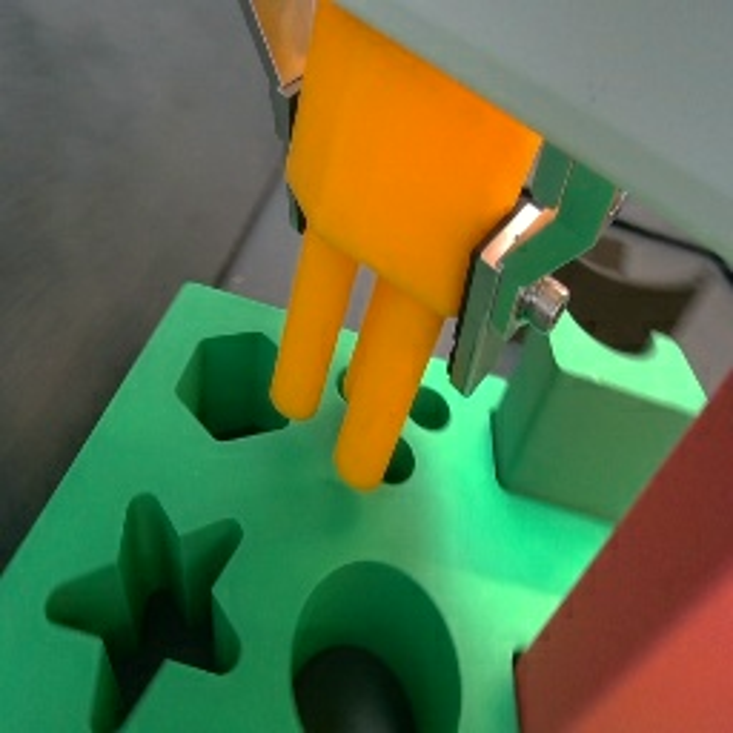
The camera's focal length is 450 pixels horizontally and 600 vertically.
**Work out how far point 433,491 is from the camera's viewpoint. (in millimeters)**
178 mm

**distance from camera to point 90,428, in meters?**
0.200 m

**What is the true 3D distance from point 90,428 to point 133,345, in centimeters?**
4.2 cm

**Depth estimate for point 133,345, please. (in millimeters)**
231 mm

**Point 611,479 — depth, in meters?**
0.173 m

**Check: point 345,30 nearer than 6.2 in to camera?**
Yes

